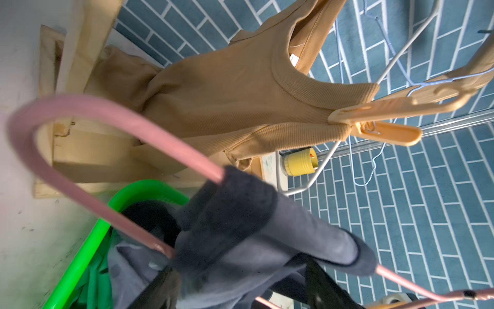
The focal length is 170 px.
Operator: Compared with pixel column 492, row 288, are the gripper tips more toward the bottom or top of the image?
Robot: The gripper tips are closer to the top edge than pixel column 492, row 288.
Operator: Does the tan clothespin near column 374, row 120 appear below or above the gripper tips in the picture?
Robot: In the picture, the tan clothespin near column 374, row 120 is above the gripper tips.
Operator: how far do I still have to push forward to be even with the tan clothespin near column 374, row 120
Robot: Moving straight along its axis, the tool tip reaches the level of the tan clothespin near column 374, row 120 after 2.1 inches.
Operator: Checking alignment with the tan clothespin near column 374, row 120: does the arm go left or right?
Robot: In this image, the tan clothespin near column 374, row 120 sits on the gripper's right.
